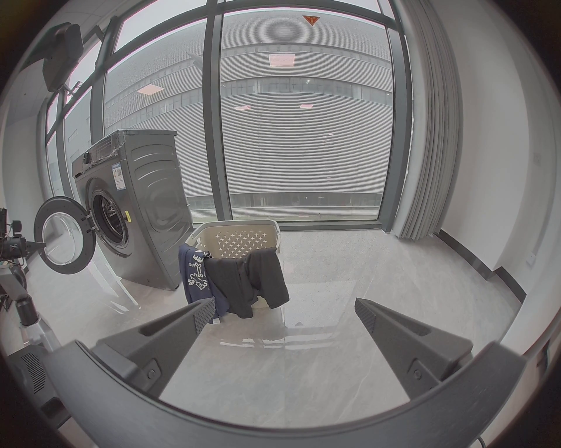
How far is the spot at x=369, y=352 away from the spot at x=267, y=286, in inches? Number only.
19.7

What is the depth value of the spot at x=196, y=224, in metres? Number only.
1.378

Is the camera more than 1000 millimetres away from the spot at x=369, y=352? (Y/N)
N

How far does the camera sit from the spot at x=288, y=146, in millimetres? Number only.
1106

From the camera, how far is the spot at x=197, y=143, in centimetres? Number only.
104.6

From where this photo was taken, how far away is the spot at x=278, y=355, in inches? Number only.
18.4

